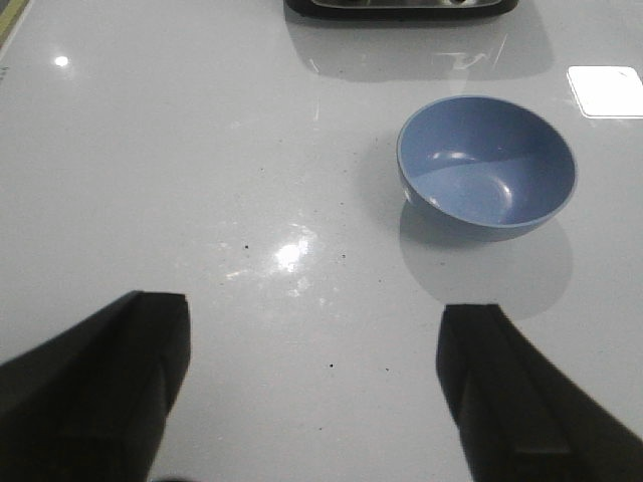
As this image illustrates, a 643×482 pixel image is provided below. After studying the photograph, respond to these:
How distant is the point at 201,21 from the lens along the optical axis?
0.569 metres

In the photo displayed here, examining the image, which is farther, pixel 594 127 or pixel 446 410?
pixel 594 127

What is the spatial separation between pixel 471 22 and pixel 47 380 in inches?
23.40

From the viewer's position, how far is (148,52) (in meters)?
0.536

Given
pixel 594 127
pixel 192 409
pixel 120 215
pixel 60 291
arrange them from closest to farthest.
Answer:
pixel 192 409 → pixel 60 291 → pixel 120 215 → pixel 594 127

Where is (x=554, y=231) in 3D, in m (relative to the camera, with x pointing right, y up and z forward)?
(0.189, -0.010, 0.405)

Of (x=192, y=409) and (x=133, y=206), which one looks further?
(x=133, y=206)

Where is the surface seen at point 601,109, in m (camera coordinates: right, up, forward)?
(0.274, 0.107, 0.488)

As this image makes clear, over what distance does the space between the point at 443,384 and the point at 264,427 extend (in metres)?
0.240

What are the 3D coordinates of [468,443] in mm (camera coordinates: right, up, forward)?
(26, -40, 88)

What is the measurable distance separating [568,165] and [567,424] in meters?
0.347

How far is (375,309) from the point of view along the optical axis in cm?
36.4

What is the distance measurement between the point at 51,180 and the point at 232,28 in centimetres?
26.0

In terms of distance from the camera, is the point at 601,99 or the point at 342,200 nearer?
the point at 342,200

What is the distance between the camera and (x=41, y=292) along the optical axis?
1.214 ft

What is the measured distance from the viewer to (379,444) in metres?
0.312

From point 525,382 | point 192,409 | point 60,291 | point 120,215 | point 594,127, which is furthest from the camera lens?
point 594,127

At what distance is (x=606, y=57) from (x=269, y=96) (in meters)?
0.364

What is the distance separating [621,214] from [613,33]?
26.4cm

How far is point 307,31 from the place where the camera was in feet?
1.835

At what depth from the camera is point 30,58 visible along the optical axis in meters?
0.529

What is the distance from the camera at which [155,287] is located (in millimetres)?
373

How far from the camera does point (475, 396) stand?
8.5 cm
